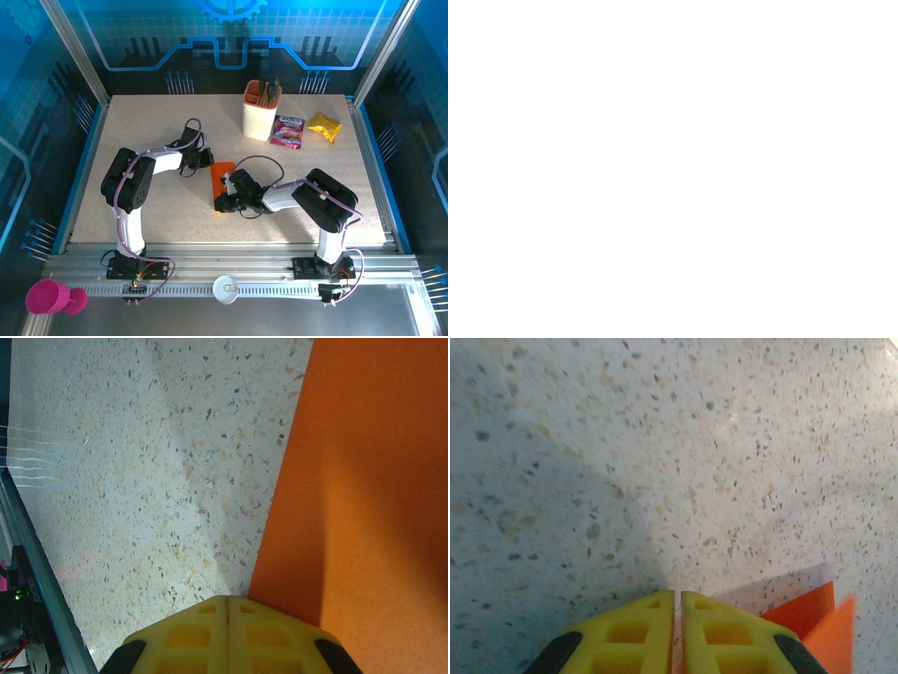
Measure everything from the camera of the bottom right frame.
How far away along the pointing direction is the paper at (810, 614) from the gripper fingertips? 2.7cm
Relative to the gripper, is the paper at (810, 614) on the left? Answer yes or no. no
